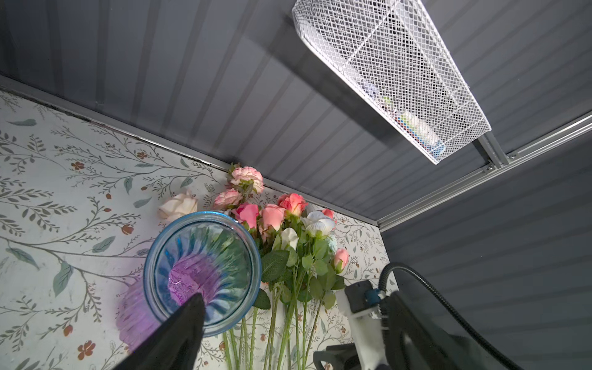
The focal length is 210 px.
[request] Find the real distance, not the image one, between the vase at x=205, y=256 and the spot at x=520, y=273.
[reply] Approximately 82.2 centimeters
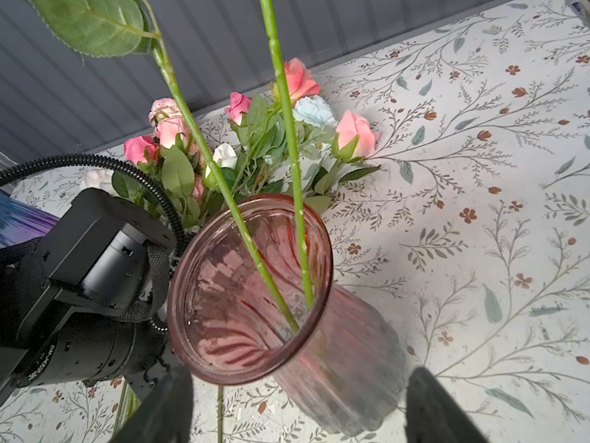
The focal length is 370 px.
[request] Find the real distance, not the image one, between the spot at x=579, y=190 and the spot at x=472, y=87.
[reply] Approximately 18.4 centimeters
